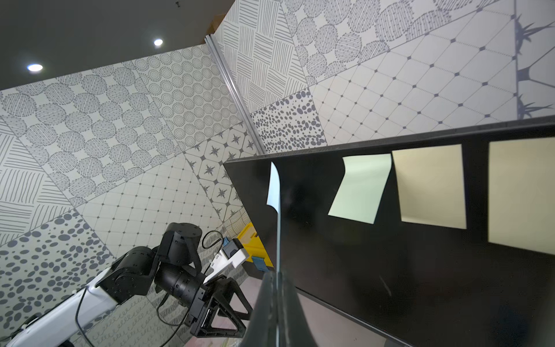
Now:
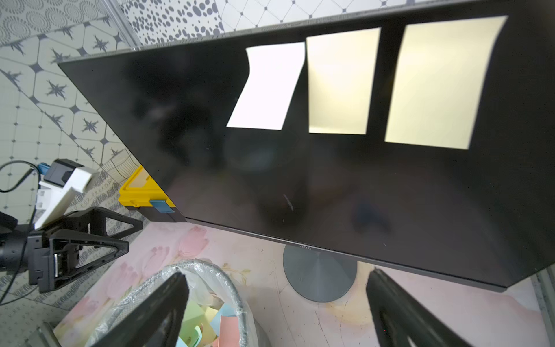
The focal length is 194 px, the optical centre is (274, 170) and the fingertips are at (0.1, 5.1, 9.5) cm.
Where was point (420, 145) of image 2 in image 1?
[535, 251]
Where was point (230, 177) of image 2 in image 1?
[320, 245]
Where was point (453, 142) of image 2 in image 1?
out of view
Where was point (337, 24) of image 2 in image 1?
[419, 142]
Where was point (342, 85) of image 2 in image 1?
[431, 186]
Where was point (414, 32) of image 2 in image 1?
[499, 147]
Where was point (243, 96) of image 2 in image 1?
[340, 190]
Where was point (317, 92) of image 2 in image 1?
[407, 190]
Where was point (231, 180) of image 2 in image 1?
[321, 248]
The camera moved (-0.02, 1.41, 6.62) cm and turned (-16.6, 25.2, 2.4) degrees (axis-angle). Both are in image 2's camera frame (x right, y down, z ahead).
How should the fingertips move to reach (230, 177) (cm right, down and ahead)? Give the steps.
Match in image 1: (320, 245)
Lens distortion: small, but non-square pixels can throw off triangulation
Estimated depth ≈ 31.5 cm
Right of the camera = (x - centre x) × depth / focal length = (230 - 274) × 31.5 / 194 = -7.1 cm
Down from the camera = (y - centre y) × depth / focal length = (177 - 170) × 31.5 / 194 = 1.1 cm
Offset = (right, down, depth) - fingertips = (-7.1, 1.1, 31.5) - (0.1, 5.1, 9.5) = (-7.2, -4.0, 22.0) cm
Between the fingers? no
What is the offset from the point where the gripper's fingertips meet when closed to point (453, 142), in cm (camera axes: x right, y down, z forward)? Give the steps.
Match in image 1: out of view, so can't triangulate
Estimated depth ≈ 16.8 cm
Right of the camera ≈ 15.5 cm
Down from the camera ≈ -2.2 cm
Offset = (right, down, depth) - fingertips = (15.5, -2.2, 16.8) - (0.1, 5.1, 9.5) = (15.4, -7.3, 7.3) cm
Between the fingers? no
